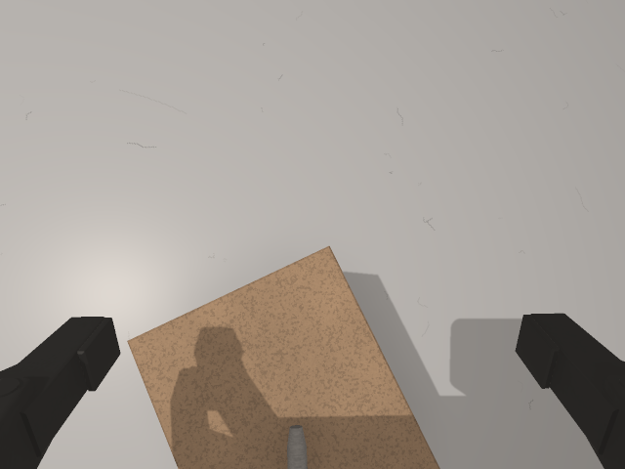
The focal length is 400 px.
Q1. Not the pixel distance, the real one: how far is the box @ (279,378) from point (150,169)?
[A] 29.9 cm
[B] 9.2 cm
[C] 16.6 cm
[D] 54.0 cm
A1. [C] 16.6 cm

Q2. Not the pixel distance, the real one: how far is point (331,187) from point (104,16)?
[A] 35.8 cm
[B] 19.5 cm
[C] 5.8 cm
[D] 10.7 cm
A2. [B] 19.5 cm

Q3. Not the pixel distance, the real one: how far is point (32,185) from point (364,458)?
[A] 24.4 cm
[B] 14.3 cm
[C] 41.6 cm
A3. [A] 24.4 cm

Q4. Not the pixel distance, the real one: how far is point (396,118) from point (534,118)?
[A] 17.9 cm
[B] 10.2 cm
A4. [B] 10.2 cm

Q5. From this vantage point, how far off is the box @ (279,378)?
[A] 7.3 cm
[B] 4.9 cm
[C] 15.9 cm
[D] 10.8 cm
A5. [C] 15.9 cm

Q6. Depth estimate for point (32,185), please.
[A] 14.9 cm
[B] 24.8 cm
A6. [B] 24.8 cm

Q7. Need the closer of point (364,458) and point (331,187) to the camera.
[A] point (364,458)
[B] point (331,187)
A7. [A] point (364,458)

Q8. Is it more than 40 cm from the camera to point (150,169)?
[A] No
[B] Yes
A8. [A] No

